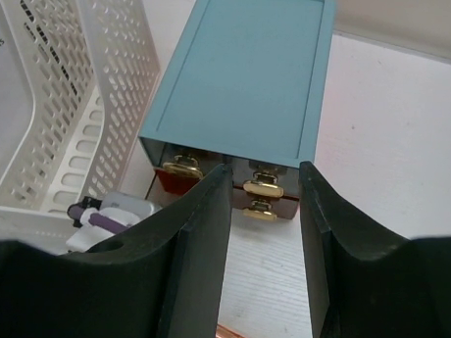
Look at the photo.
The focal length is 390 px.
1. how far to the teal-topped drawer box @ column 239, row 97 from the fingertips
Tell me briefly.
24.2 centimeters away.
2. Is 24 centimeters more than the distance from the fingertips to the white perforated plastic file rack @ column 104, row 93? True or false?
False.
